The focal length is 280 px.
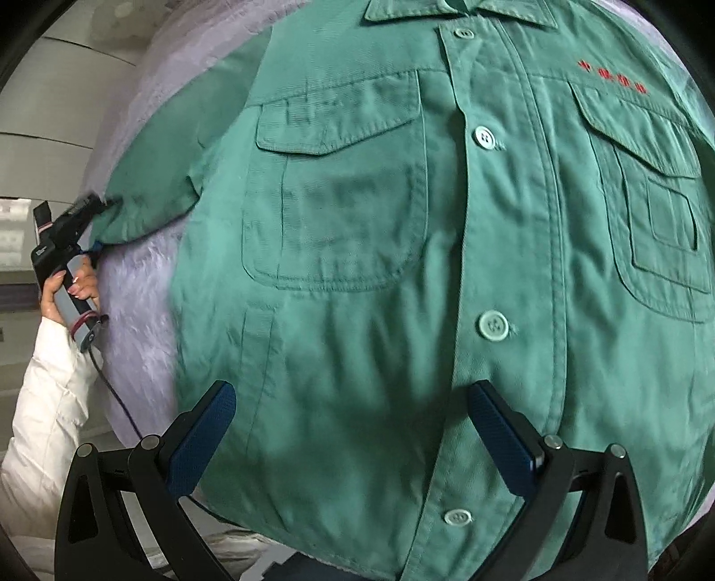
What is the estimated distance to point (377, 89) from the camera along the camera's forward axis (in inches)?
6.20

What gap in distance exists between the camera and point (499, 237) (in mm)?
137

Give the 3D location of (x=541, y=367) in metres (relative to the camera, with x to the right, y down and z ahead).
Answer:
(0.094, 0.031, 0.115)

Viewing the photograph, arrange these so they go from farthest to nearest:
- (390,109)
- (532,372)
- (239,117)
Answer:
(239,117), (390,109), (532,372)

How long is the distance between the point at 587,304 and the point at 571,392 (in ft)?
0.16

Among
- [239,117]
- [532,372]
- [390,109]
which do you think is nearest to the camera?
[532,372]

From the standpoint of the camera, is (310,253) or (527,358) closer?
(527,358)

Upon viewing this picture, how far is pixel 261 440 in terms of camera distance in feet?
0.63

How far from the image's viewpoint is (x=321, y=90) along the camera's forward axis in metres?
0.18

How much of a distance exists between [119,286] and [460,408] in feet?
1.46

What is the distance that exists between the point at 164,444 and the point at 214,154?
256 mm

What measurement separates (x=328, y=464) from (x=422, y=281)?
135 mm

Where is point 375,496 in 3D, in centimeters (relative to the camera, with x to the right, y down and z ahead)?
(1.3, 12.5, 15.2)

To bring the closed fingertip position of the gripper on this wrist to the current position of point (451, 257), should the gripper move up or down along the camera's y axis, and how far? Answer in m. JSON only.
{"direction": "up", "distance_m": 0.063}

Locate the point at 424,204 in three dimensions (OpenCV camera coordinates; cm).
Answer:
(4.2, -6.1, 15.5)

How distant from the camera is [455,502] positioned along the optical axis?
0.12m

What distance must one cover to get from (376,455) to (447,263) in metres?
0.12

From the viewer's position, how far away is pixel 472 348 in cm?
13.2

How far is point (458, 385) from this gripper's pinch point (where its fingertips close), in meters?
0.05

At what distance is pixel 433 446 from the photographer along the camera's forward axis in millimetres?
139

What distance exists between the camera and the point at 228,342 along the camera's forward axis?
209 mm

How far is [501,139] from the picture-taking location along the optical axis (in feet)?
0.43

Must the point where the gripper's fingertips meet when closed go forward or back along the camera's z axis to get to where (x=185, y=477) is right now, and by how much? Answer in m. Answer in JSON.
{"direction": "back", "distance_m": 0.065}

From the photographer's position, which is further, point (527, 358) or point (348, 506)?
point (348, 506)

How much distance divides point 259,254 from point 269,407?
11.6cm

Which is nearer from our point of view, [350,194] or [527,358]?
[527,358]

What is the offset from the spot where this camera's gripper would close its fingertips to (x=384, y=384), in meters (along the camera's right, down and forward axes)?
(0.016, 0.009, 0.027)
